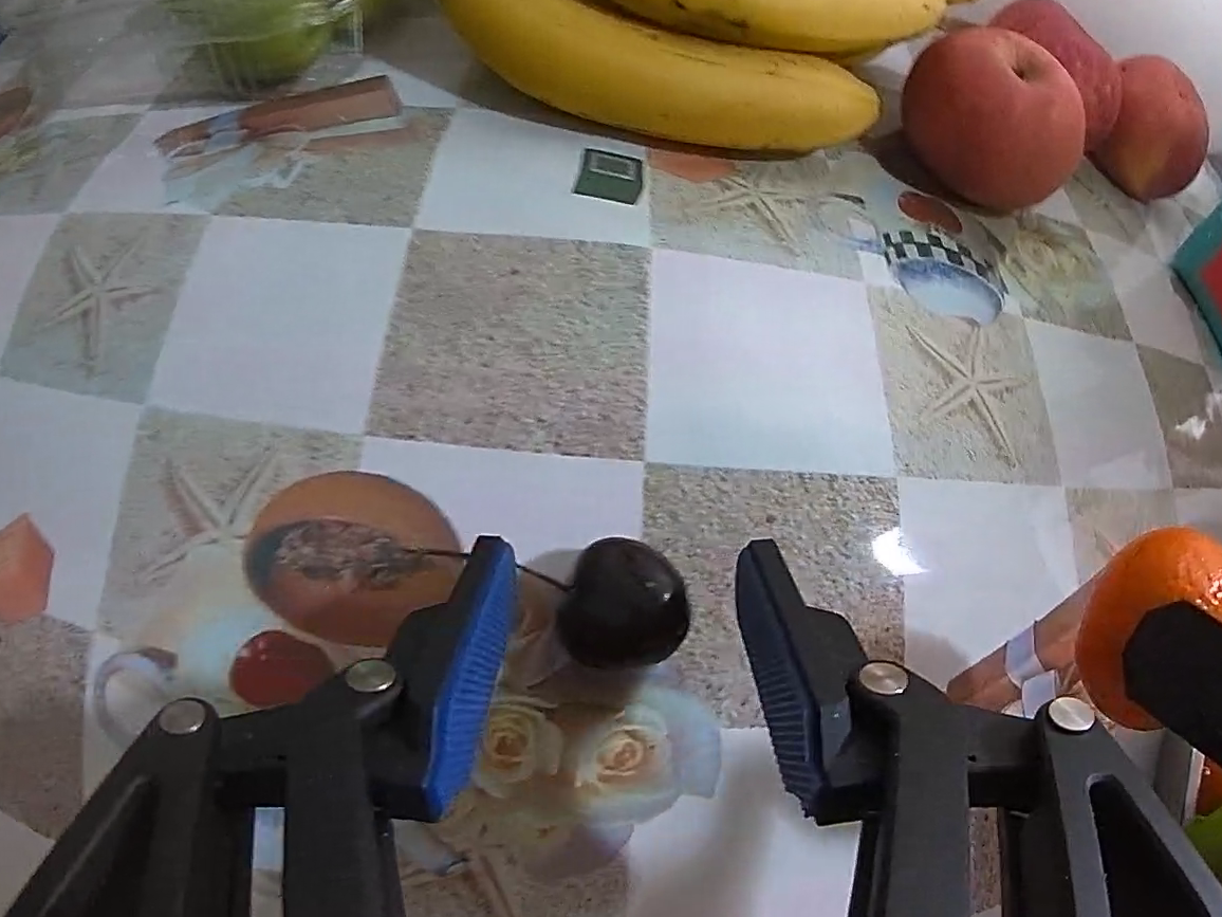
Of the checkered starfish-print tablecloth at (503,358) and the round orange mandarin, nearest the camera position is the round orange mandarin.
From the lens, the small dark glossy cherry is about 12cm away.
